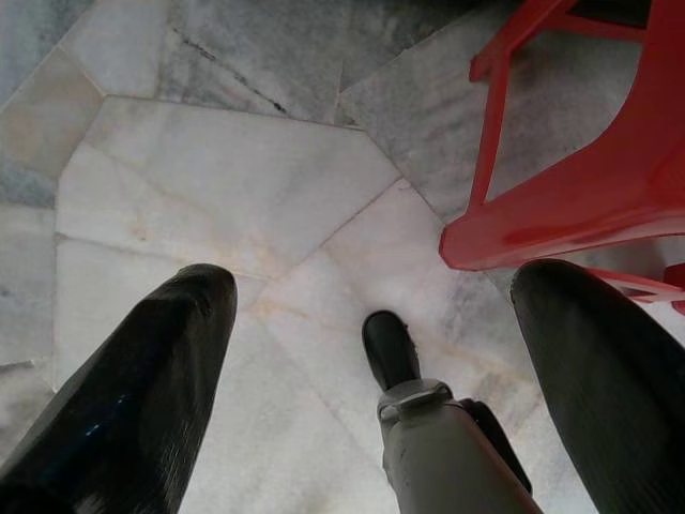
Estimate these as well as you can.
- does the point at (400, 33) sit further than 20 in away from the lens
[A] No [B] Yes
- B
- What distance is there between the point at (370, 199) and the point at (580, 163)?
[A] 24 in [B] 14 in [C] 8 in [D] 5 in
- B
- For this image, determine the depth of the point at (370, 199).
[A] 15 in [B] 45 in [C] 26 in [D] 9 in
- C
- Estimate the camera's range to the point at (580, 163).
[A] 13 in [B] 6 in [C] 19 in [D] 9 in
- A
